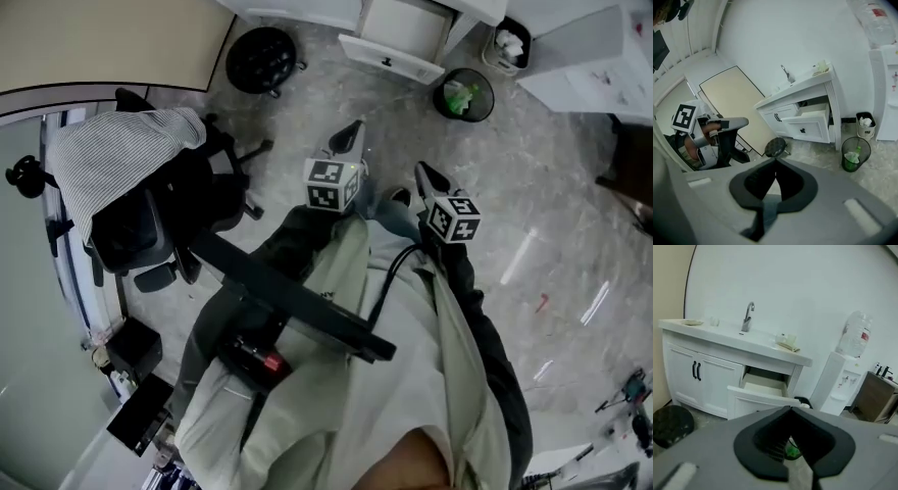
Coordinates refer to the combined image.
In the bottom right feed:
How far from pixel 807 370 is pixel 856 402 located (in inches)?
44.42

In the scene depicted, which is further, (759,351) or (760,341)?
(760,341)

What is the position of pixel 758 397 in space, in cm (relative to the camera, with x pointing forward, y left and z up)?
(38.1, 6.5, -11.7)

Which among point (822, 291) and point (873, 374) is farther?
point (873, 374)

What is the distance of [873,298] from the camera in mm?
702

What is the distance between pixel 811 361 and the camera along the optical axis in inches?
19.58

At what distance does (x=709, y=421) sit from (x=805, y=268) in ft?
5.455

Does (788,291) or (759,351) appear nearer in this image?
(759,351)

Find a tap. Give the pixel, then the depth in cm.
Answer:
(748,315), 80.5 cm

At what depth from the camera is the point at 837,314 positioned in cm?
82.3

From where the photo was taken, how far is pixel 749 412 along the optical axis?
16.58 inches

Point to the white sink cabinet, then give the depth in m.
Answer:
(700, 380), 0.594 m

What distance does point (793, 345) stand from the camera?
0.841 m

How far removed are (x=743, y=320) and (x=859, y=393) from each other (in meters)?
1.895

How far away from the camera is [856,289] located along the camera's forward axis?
68.7cm

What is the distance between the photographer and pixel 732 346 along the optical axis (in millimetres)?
472

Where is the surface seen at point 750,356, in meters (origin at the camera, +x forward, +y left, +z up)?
(0.536, 0.136, 0.060)

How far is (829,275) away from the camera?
664 mm

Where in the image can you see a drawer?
(758,389)

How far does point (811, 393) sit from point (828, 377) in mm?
353
